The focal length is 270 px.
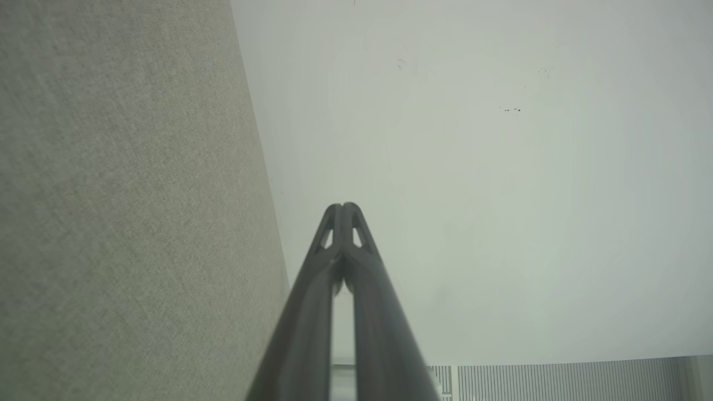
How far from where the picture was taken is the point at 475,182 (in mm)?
704

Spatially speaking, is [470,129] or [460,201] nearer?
[470,129]

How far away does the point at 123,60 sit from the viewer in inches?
6.24

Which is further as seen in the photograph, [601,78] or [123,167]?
[601,78]

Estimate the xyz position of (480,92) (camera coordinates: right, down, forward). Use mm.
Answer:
(274, -215, 580)

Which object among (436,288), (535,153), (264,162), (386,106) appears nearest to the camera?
(264,162)

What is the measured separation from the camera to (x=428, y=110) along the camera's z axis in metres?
0.600

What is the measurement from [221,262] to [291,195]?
1.451ft

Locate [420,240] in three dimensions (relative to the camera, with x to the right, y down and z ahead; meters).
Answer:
(0.198, 0.143, 0.808)

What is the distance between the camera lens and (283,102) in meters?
0.580

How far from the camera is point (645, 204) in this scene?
2.278ft

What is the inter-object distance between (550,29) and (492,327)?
929 millimetres

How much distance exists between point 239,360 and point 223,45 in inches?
13.71

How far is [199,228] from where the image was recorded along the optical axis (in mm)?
236

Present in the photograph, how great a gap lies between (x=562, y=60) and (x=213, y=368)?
782 millimetres

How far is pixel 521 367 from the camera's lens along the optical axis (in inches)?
41.10

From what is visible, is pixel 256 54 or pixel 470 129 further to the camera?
pixel 470 129

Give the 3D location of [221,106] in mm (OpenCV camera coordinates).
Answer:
(-135, -88, 277)

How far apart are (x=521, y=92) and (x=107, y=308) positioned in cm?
72.3

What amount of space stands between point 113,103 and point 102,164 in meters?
0.036

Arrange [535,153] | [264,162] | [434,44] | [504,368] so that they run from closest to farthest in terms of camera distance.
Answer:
[264,162] < [434,44] < [535,153] < [504,368]

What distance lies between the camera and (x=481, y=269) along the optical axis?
0.884m

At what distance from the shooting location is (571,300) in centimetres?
88.9
